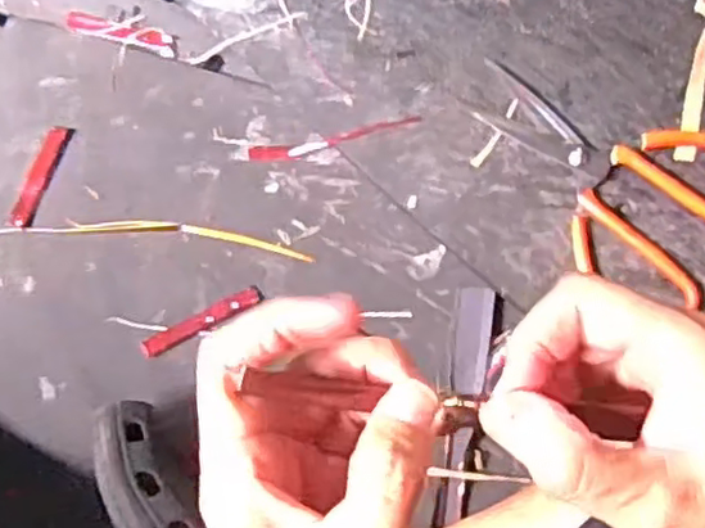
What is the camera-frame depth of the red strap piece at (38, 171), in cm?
60.5
